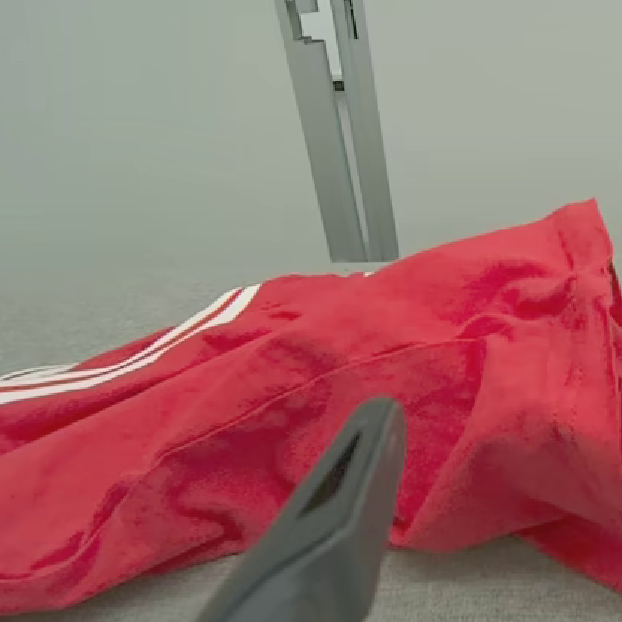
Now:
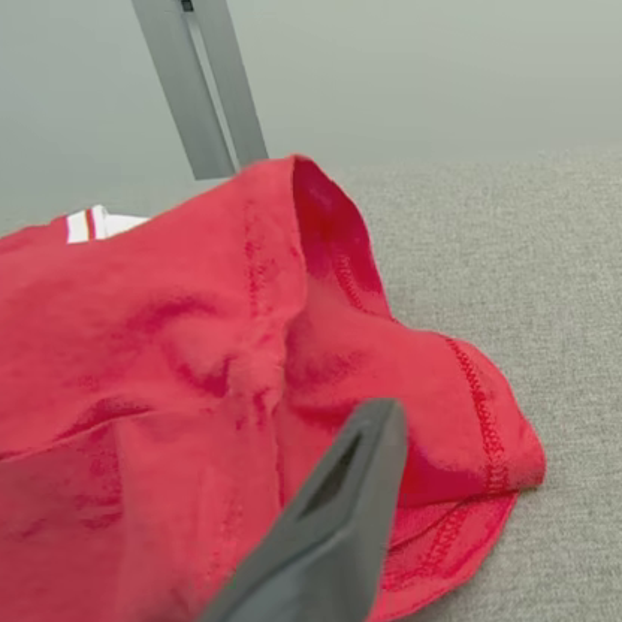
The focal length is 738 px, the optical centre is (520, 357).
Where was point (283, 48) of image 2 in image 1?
[419, 145]
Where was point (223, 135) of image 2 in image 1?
[356, 217]
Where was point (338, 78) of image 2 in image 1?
[465, 173]
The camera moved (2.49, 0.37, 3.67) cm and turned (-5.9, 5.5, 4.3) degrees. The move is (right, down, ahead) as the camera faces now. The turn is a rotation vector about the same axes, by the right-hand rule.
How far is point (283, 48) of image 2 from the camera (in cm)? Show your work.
In image 1: (419, 145)
Lens distortion: small
Without the rotation = (419, 145) rotated by (5.9, -5.5, -4.3) degrees = (321, 66)
Shift in x = 321 − 283 = 38 px
Pixels from centre = 321 − 520 = -199 px
Depth = (focal length × move right − pixels from centre × move ahead) ÷ shift = (738 × 2.49 − (-199) × 3.67) ÷ 38 = (1837.62 − (-730.33)) ÷ 38 = 2567.95 ÷ 38 = 67.6 cm
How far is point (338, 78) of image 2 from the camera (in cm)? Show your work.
In image 1: (465, 173)
Lens distortion: small
Without the rotation = (465, 173) rotated by (5.9, -5.5, -4.3) degrees = (373, 95)
Shift in x = 373 − 338 = 35 px
Pixels from centre = 373 − 520 = -147 px
Depth = (focal length × move right − pixels from centre × move ahead) ÷ shift = (738 × 2.49 − (-147) × 3.67) ÷ 35 = (1837.62 − (-539.49)) ÷ 35 = 2377.11 ÷ 35 = 67.9 cm
